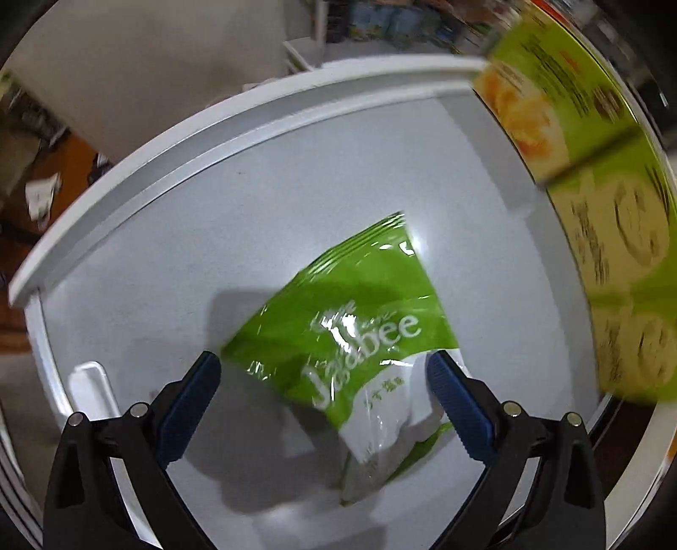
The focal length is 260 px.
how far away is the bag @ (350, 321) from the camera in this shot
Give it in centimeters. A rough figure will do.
10cm
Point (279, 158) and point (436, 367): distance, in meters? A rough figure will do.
0.13m
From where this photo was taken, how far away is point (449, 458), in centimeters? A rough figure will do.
12cm
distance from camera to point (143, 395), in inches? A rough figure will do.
5in
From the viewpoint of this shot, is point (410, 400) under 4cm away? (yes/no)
No
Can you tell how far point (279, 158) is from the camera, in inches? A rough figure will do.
5in
